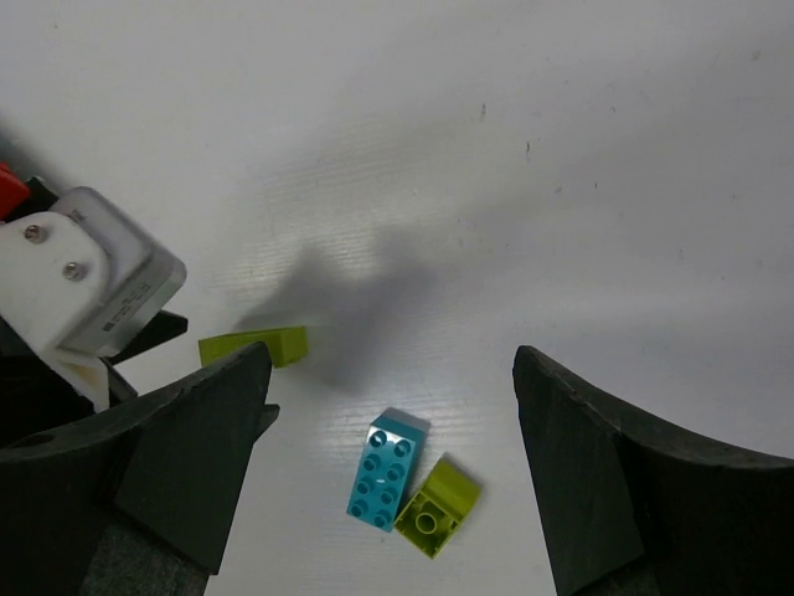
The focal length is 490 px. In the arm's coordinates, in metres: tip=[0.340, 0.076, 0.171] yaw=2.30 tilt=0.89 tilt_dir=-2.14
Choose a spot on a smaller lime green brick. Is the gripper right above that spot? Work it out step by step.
Smaller lime green brick: pixel (437, 507)
Spot straight below the gripper: (481, 319)
Error right in the image ~ -0.024 m
Error up in the image ~ -0.115 m
Image right, in the arm's axes = (cos(yaw), sin(yaw)) = (cos(2.30), sin(2.30)) = (-0.666, 0.746)
Image up, in the arm's axes = (-sin(yaw), cos(yaw)) = (-0.746, -0.666)
Move = error right * image right + error up * image up = -0.024 * (-0.666, 0.746) + (-0.115) * (-0.746, -0.666) = (0.102, 0.059) m
Target = tip + move = (0.340, 0.076) + (0.102, 0.059) = (0.442, 0.135) m
Distance to move = sqrt(0.102**2 + 0.059**2) = 0.118 m
Lined up (within 0.02 m)? 0.118 >= 0.02, so no
